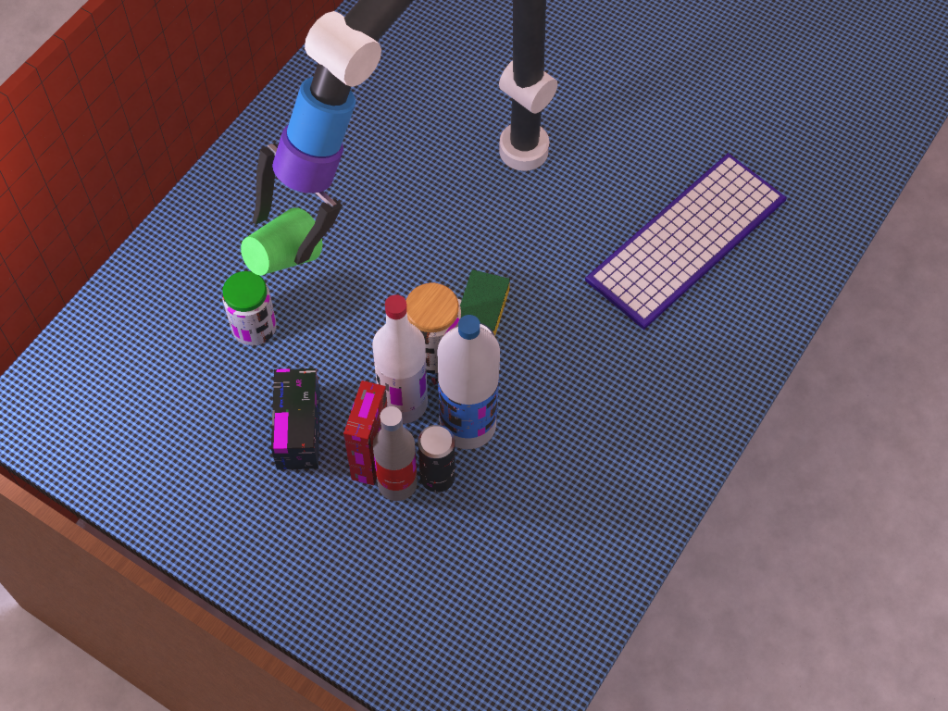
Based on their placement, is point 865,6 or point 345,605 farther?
point 865,6

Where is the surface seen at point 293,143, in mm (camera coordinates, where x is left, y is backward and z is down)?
(232, -1819, -274)

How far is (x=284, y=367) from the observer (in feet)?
7.304

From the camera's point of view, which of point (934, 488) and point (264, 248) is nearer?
point (264, 248)

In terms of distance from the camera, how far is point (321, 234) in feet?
6.281

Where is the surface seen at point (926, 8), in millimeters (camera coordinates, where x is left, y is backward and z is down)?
(-832, -2592, -638)

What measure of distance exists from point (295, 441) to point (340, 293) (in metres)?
0.314

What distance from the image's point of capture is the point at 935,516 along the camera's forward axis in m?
2.815

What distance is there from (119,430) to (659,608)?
1120 millimetres

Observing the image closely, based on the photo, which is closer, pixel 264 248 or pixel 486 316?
pixel 264 248

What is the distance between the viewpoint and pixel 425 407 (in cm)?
218.6

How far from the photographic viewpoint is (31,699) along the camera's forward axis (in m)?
2.625

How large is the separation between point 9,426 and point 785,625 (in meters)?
1.475

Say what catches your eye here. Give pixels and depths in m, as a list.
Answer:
- bottle [394, 456]: 1.990 m
- box [364, 430]: 1.991 m

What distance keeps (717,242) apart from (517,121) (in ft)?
1.268

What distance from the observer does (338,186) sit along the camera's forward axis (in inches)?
94.17

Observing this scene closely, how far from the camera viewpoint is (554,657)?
2.010m

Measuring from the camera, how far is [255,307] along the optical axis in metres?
2.149
